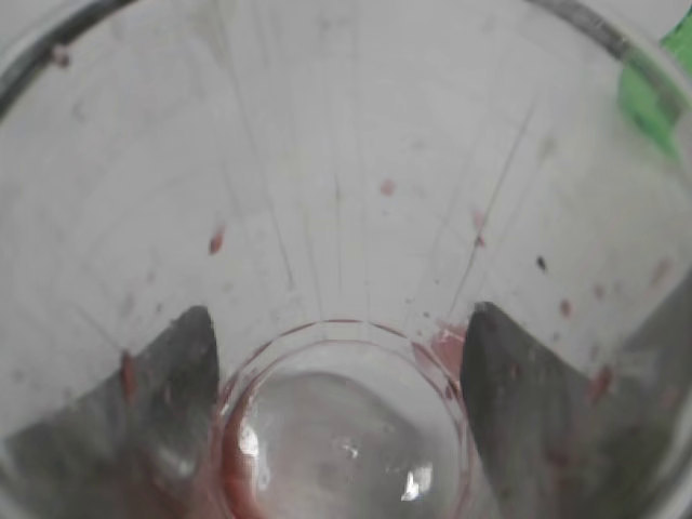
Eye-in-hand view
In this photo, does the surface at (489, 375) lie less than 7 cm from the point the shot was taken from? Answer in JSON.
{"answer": false}

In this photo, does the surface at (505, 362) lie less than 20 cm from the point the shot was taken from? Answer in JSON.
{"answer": true}

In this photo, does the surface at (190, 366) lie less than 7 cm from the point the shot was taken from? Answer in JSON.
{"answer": false}

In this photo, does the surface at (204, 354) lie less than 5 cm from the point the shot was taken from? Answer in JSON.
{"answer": false}

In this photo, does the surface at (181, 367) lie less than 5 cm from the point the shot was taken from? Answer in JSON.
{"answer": false}

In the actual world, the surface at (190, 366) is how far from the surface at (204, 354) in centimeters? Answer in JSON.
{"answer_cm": 0.9}

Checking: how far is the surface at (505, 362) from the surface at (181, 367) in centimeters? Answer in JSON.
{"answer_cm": 6.0}

